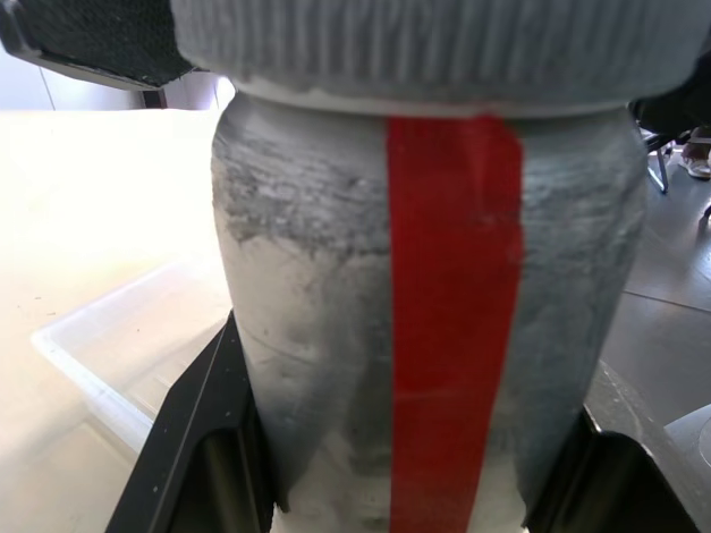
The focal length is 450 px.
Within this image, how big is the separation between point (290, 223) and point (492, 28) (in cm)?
2.9

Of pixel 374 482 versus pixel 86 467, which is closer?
pixel 374 482

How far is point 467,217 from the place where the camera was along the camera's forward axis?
0.163 feet

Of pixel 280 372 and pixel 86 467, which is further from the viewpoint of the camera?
pixel 86 467

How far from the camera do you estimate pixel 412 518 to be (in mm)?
62

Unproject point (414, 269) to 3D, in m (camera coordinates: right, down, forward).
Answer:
(0.007, 0.000, 0.052)

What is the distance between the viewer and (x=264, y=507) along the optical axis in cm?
6.7

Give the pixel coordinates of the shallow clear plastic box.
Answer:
(116, 357)

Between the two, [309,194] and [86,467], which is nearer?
[309,194]

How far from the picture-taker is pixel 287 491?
66 mm

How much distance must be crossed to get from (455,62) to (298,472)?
5.4 cm

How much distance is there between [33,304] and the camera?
25.2cm

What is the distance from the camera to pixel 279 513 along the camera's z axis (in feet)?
0.230

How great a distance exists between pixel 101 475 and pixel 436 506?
158mm

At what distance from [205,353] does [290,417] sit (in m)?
0.021

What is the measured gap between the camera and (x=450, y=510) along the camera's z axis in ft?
0.199

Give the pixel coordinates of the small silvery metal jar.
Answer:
[423, 333]

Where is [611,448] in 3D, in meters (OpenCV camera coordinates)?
(0.033, 0.024, 0.057)

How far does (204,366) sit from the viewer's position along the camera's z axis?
6.7cm
